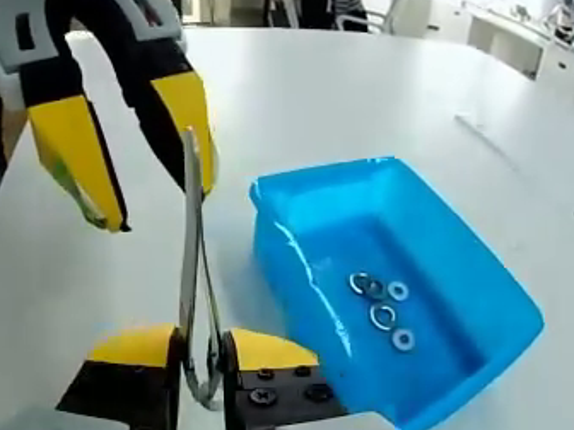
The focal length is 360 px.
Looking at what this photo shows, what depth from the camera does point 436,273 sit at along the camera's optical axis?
0.770 ft

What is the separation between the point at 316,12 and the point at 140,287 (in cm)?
259.9

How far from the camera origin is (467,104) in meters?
0.540

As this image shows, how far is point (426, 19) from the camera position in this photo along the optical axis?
312.2 centimetres

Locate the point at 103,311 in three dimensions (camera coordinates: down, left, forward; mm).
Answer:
(60, 104, 187)

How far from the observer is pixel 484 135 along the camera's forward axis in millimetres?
452

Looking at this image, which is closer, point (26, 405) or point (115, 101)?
point (26, 405)

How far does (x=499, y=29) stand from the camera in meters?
2.563

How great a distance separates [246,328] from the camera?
200 millimetres

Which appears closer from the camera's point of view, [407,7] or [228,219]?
[228,219]

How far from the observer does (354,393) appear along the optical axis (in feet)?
0.470

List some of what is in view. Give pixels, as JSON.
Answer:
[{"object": "tweezers", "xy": [199, 244]}]

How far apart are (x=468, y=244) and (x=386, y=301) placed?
0.063 m

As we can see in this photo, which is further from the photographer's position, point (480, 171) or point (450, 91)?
point (450, 91)

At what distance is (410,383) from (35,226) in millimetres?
273

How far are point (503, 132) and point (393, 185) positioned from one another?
0.349 metres

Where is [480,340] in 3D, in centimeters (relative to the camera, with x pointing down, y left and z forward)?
(8.2, -12.7, 19.8)

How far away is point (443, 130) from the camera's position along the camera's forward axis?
0.440 metres
